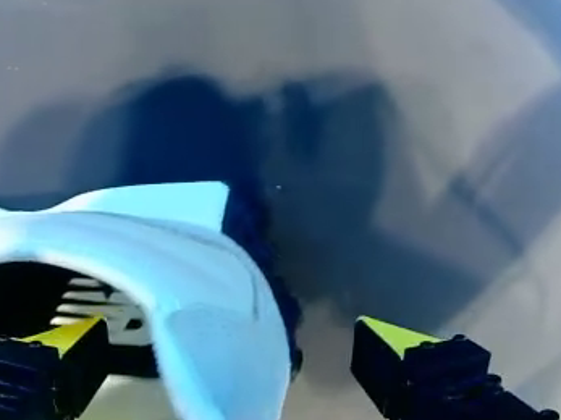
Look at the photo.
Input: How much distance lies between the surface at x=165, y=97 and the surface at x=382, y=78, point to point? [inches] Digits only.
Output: 4.5
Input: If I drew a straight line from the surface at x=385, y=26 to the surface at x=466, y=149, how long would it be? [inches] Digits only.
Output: 3.6
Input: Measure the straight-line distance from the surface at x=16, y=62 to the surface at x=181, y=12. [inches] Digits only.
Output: 3.7
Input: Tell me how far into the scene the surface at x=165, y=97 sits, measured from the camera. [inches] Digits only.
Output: 5.9
